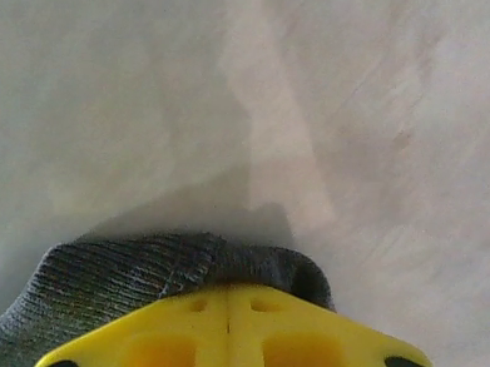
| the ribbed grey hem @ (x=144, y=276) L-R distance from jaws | left by 1.4 centimeters |
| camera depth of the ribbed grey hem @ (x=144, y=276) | 8.1 centimeters |
